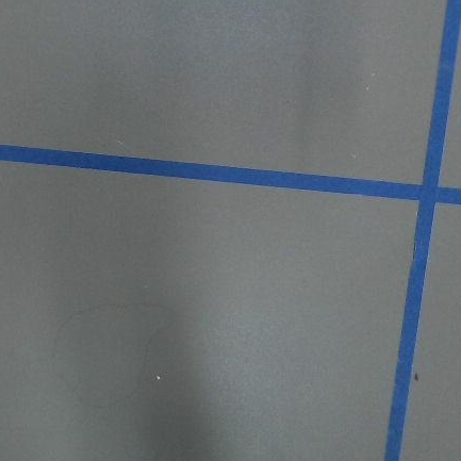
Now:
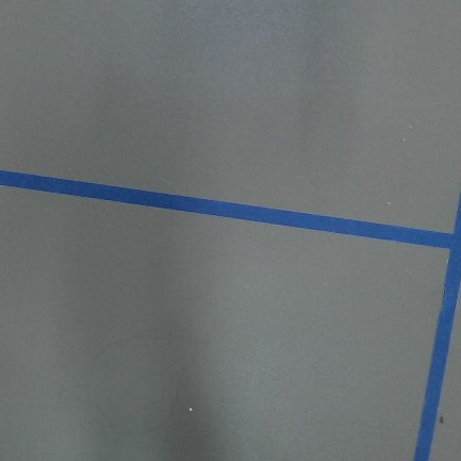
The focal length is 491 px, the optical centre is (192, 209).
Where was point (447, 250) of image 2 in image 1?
[416, 202]
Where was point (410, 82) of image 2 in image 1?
[371, 28]
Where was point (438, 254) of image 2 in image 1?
[406, 207]
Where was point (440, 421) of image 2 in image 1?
[414, 378]
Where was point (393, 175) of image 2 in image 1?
[357, 126]
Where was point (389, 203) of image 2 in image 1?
[354, 156]
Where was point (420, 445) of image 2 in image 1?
[395, 404]
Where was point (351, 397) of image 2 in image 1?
[323, 358]
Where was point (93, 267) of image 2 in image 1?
[51, 236]
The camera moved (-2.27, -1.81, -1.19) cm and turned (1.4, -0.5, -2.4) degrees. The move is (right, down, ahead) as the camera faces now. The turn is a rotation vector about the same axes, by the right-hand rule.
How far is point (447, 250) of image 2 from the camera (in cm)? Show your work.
In image 1: (416, 202)
Lens distortion: small
With the camera's turn undone = (416, 202) rotated by (-1.4, 0.5, 2.4) degrees = (421, 224)
Disparity in x = 421 - 447 = -26 px
Pixels from centre = 421 - 192 = 229 px
Depth = (focal length · move right - pixels from centre · move ahead) / disparity = (491 · (-2.27) - 229 · (-1.19)) / (-26) = (-1114.57 - (-272.51)) / (-26) = -842.06 / (-26) = 32.4 cm
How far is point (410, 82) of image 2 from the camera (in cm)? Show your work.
In image 1: (371, 28)
Lens distortion: small
With the camera's turn undone = (371, 28) rotated by (-1.4, 0.5, 2.4) degrees = (381, 49)
Disparity in y = 49 - 82 = -33 px
Pixels from centre = 49 - 209 = -160 px
Depth = (focal length · move down - pixels from centre · move ahead) / disparity = (491 · (-1.81) - (-160) · (-1.19)) / (-33) = (-888.71 - 190.4) / (-33) = -1079.11 / (-33) = 32.7 cm
